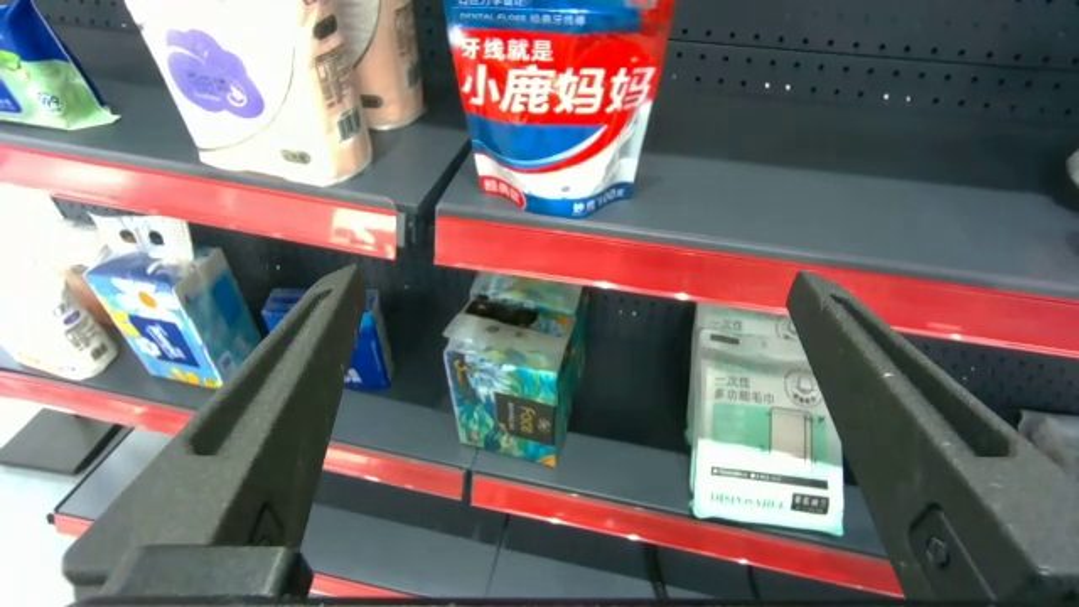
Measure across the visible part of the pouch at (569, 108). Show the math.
Physical size ≈ 13.6 cm
Opposite edges: (464, 108), (651, 108)
Size in the image = 651 - 464 = 187 px
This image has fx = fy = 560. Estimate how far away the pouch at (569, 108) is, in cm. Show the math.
Depth = focal length × physical size / size in the image = 560 × 13.6 / 187 = 40.7 cm
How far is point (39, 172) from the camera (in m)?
0.50
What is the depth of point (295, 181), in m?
0.45
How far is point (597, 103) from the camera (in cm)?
38.5
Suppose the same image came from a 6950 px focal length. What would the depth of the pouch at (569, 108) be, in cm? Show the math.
Depth = focal length × physical size / size in the image = 6950 × 13.6 / 187 = 505.5 cm
